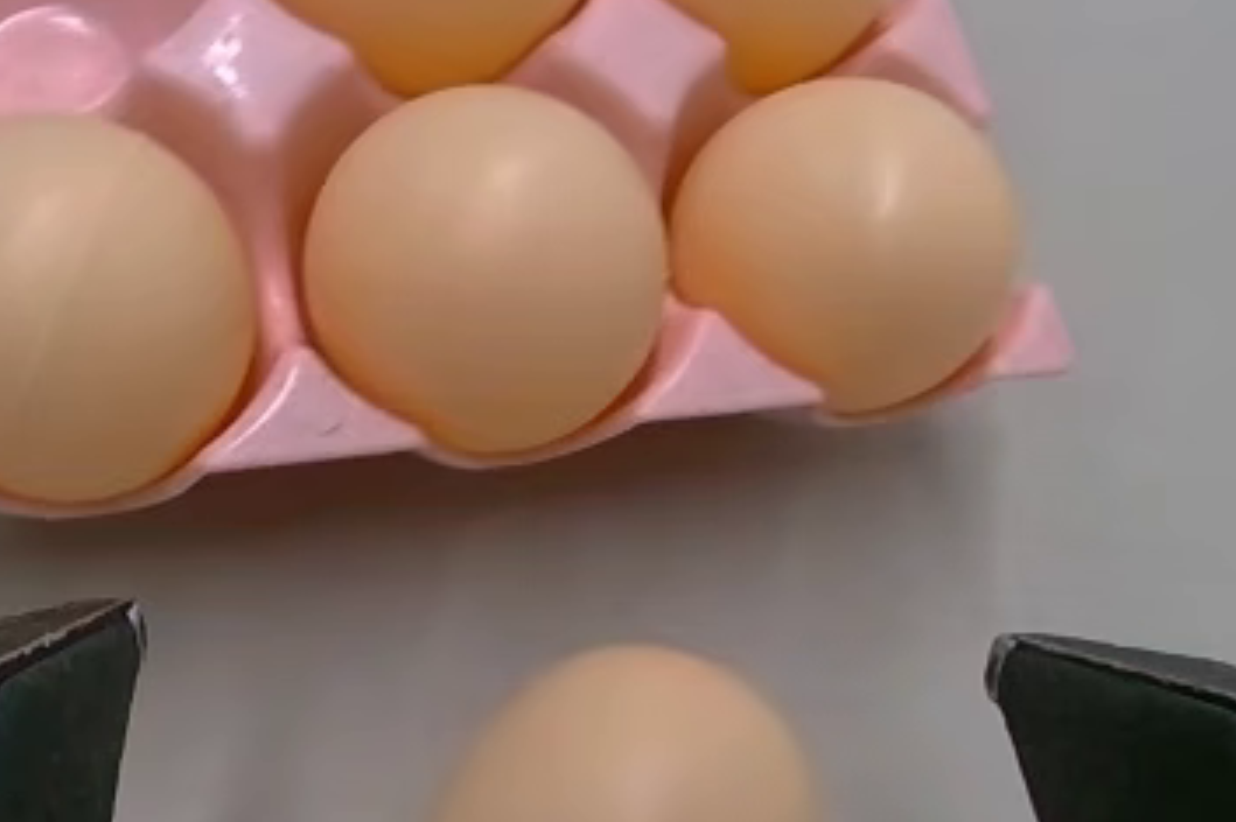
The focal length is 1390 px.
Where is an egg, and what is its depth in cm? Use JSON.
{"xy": [54, 281], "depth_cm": 12.7}
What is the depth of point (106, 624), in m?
0.092
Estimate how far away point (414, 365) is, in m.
0.140
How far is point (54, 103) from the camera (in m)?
0.169
